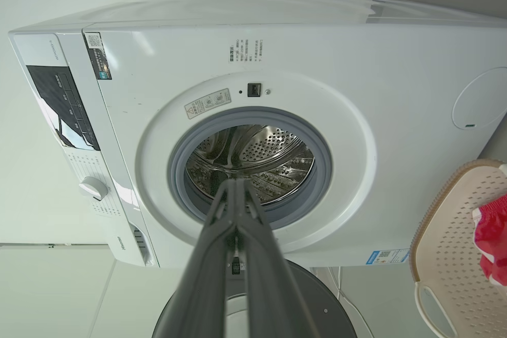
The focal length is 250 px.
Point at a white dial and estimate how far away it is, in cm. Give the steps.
Pixel: (92, 187)
Opposite edges: (83, 179), (102, 198)
Span in the image = √((102 − 83)² + (198 − 179)²) = 27 px
Real span ≈ 5.5 cm
Distance = focal length × real span ÷ span in the image = 250 × 5.5 ÷ 27 = 50.9 cm
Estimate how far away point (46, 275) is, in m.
1.336
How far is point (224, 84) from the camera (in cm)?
40.3
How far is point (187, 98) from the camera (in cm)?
41.6
